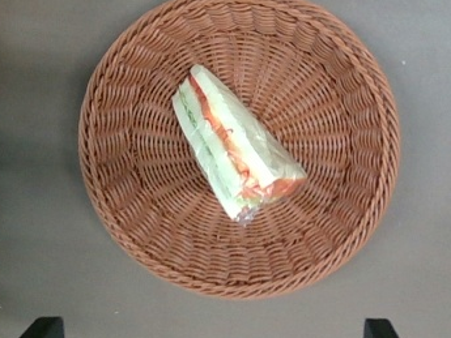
- Sorting the image centre and the round reddish-brown basket at pixel x=337, y=97 by x ascending, which comes first, the centre or the object?
- The centre.
- Is the strip of image to the left of the round reddish-brown basket at pixel x=337, y=97 narrower than the strip to its right?
- No.
